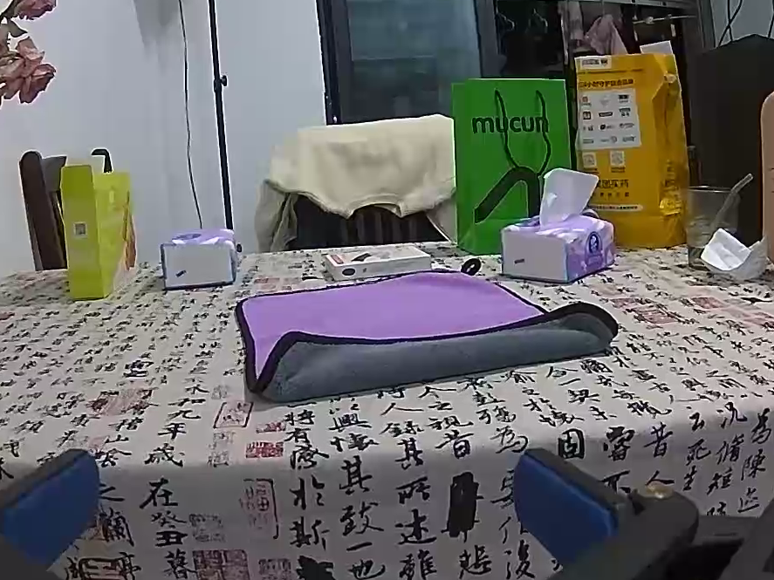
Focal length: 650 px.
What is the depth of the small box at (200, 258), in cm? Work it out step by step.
Real size ≈ 10.7 cm
Endpoints: (162, 262), (238, 255)
Apparent size = sqrt((238 - 162)^2 + (262 - 255)^2) = 76 px
Depth = focal length * real size / apparent size = 650 * 10.7 / 76 = 91.5 cm
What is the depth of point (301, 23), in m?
2.309
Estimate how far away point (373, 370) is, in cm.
47.1
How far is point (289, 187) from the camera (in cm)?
178.5
